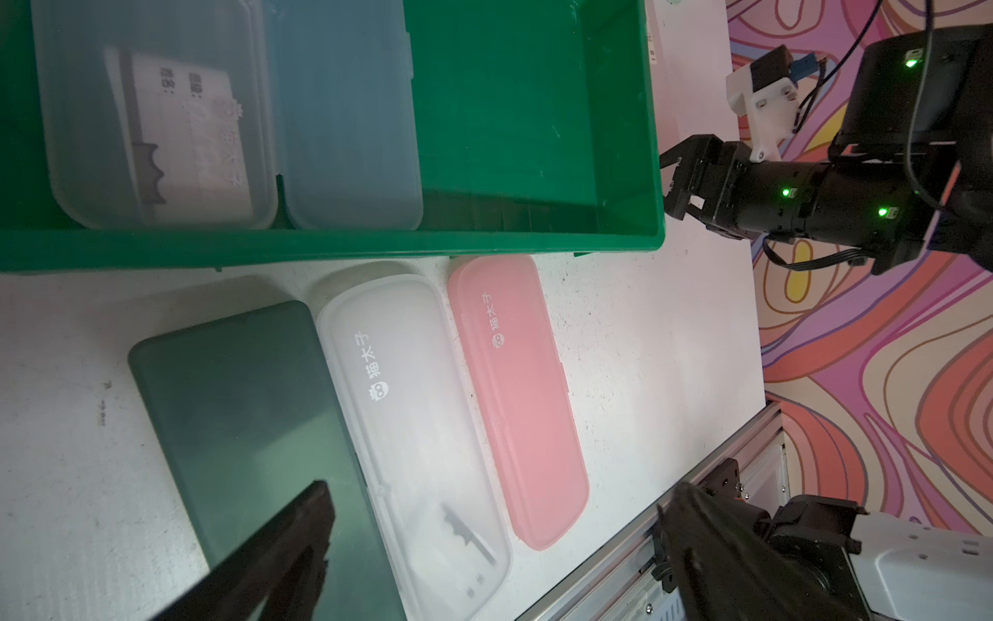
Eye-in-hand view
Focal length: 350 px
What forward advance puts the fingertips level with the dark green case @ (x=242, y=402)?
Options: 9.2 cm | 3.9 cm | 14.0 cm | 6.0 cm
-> 6.0 cm
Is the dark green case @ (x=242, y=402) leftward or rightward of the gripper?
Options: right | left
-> left
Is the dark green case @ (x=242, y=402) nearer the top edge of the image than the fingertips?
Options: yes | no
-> yes
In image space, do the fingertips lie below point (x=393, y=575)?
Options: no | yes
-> no
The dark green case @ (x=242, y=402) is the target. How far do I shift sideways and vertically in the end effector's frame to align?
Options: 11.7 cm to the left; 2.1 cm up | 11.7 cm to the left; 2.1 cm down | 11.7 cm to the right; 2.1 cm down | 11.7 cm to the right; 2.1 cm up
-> 11.7 cm to the left; 2.1 cm down
